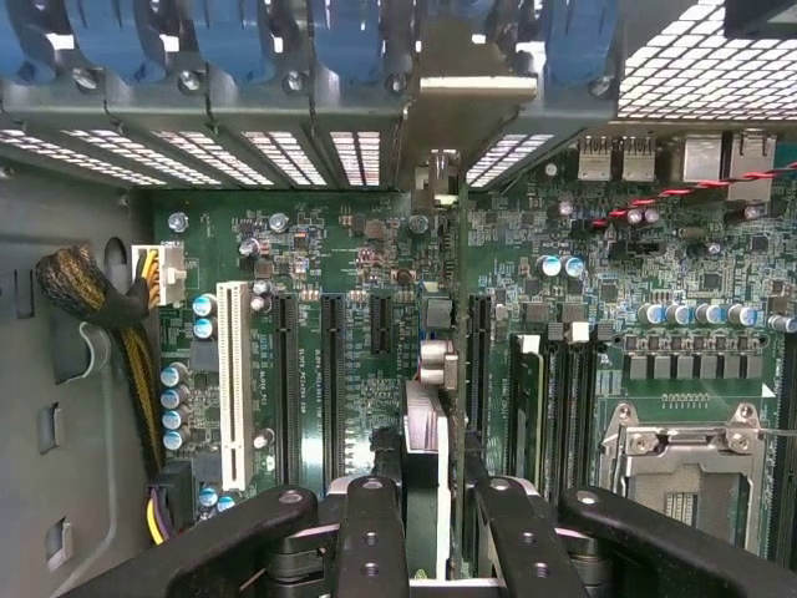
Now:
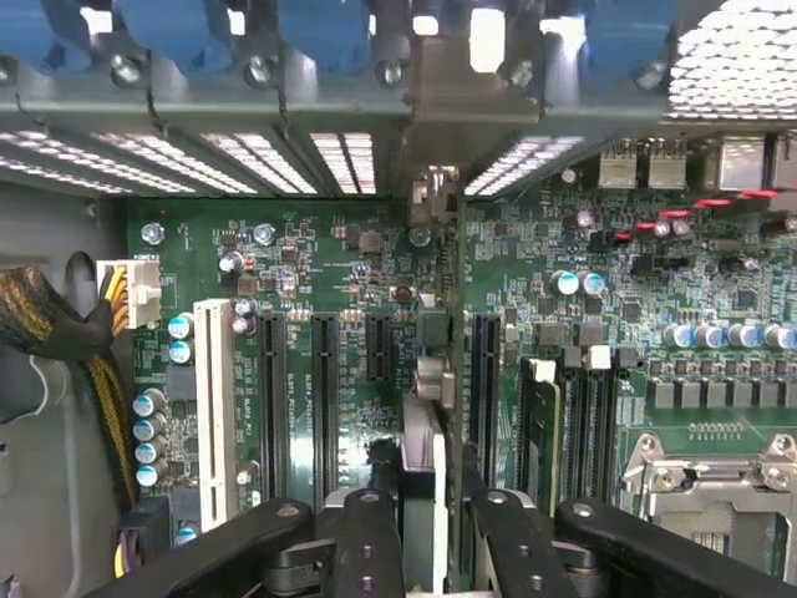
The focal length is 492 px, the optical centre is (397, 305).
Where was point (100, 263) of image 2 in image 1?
[134, 247]
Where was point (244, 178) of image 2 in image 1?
[266, 171]
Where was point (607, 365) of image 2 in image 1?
[586, 339]
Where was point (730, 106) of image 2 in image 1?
[687, 108]
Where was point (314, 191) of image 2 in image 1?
[324, 183]
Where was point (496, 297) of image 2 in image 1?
[487, 279]
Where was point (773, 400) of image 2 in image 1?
[736, 372]
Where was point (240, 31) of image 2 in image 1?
[280, 52]
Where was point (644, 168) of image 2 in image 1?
[618, 163]
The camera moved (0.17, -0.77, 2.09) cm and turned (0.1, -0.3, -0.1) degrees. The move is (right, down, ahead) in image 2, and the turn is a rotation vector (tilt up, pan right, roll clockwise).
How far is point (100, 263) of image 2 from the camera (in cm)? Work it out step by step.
Match in image 1: (134, 247)
Lens distortion: small
Without the rotation = (134, 247) rotated by (-0.1, 0.3, 0.1) degrees = (137, 248)
Disparity in x = 137 - 100 = 37 px
Pixels from centre = 137 - 397 = -260 px
Depth = (focal length * move right - pixels from centre * move ahead) / disparity = (492 * 0.17 - (-260) * 2.09) / 37 = (83.64 - (-543.4)) / 37 = 627.04 / 37 = 16.9 cm
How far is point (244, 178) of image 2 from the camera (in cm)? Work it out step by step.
Match in image 1: (266, 171)
Lens distortion: small
Without the rotation = (266, 171) rotated by (-0.1, 0.3, 0.1) degrees = (269, 172)
Disparity in x = 269 - 244 = 25 px
Pixels from centre = 269 - 397 = -128 px
Depth = (focal length * move right - pixels from centre * move ahead) / disparity = (492 * 0.17 - (-128) * 2.09) / 25 = (83.64 - (-267.52)) / 25 = 351.16 / 25 = 14.0 cm
